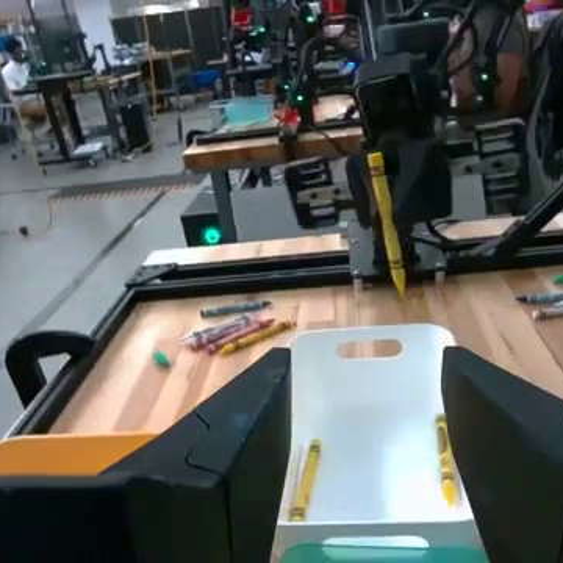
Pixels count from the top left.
Is it an upward or downward move in the gripper's image to point at the white bin located at (368, 423)? Answer in a sentence.
For the fingers to point right at the white bin located at (368, 423), the wrist-cam view says move down.
How much does the wrist need to advance for the fingertips to be even with the white bin located at (368, 423)? Answer in a sentence.
The forward distance from the fingertips along the tool axis to the white bin located at (368, 423) is 0.284 m.
